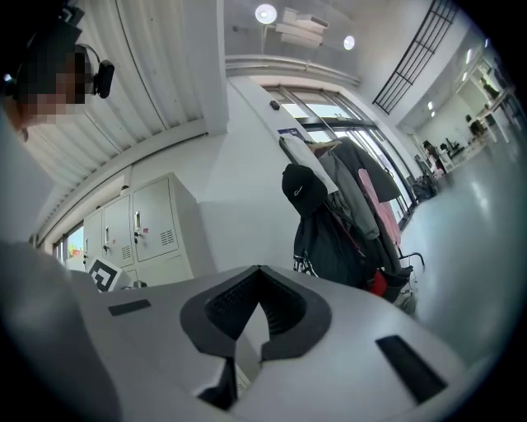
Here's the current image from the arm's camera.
The true width of the cap at (302, 188) is 6 inches.
